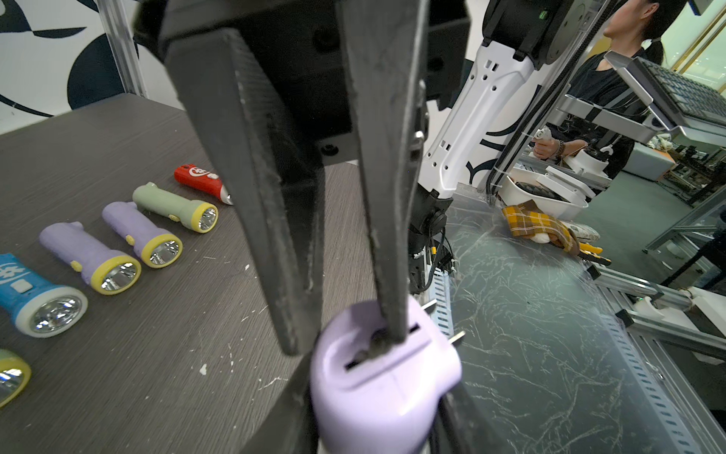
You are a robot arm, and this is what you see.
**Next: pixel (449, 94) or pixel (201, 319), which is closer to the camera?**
pixel (449, 94)

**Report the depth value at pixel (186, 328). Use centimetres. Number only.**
31.3

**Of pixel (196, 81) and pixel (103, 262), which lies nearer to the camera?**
pixel (196, 81)

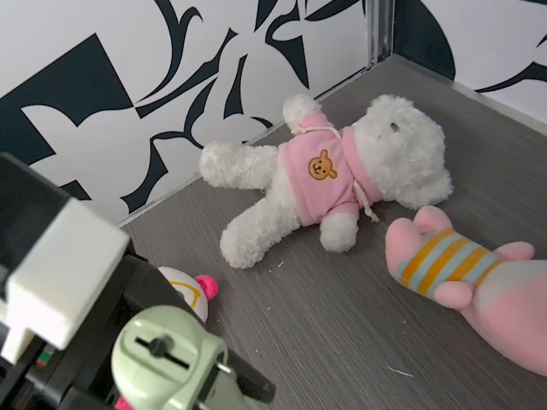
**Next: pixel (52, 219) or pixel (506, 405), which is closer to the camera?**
pixel (52, 219)

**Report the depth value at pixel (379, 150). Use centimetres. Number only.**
52.0

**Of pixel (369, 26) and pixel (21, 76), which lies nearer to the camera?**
pixel (21, 76)

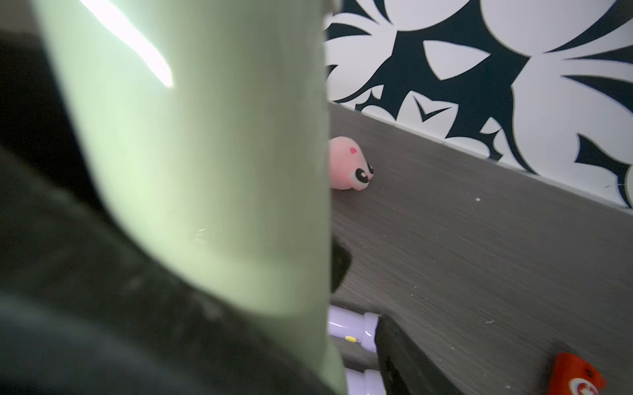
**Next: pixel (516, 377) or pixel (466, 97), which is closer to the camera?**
pixel (516, 377)

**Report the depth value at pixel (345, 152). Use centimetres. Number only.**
40.2

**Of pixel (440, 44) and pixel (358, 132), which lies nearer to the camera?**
pixel (440, 44)

